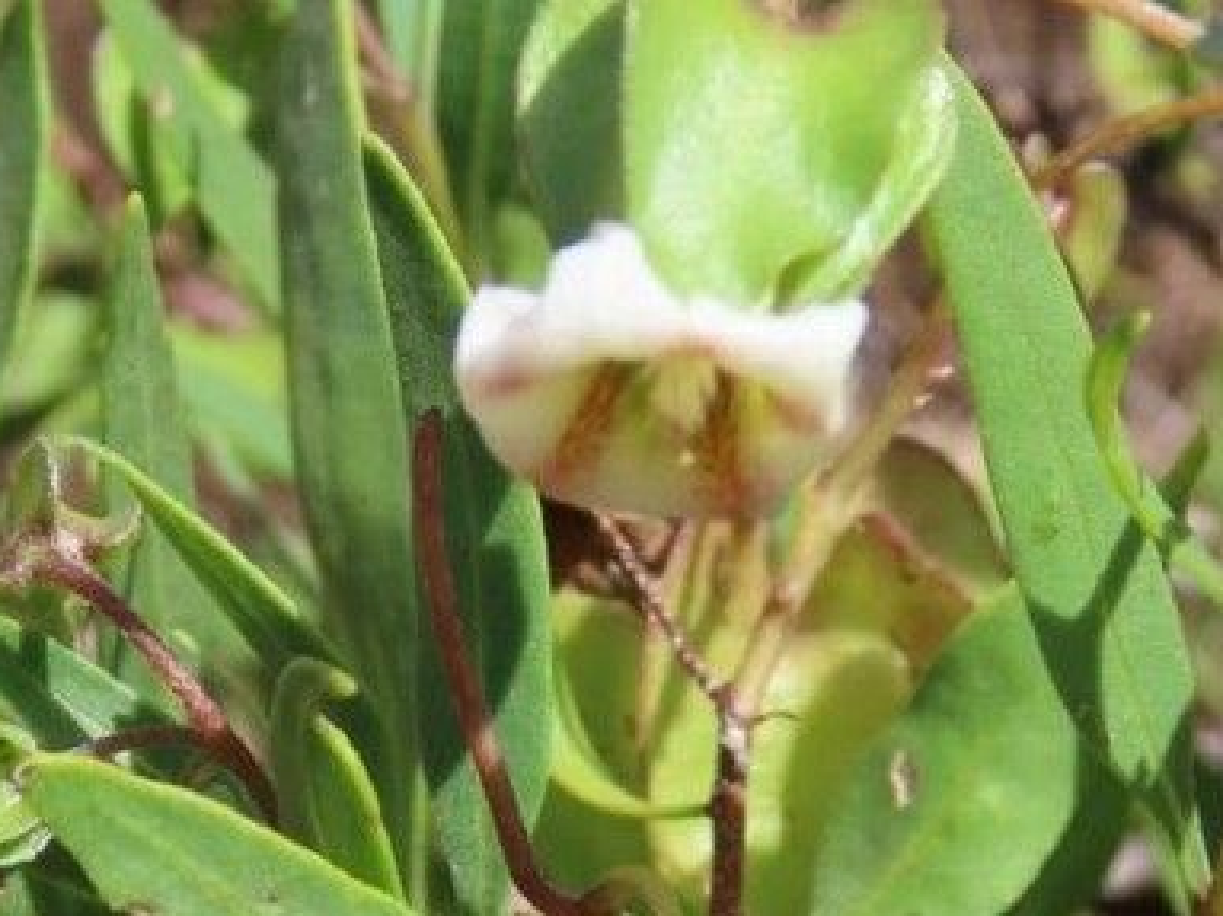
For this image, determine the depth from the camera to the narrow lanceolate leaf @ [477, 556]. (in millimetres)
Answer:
218
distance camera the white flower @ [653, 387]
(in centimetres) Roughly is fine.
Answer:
19
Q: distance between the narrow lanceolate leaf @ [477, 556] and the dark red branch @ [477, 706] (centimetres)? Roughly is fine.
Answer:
1
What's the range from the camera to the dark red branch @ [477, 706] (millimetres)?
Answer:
208
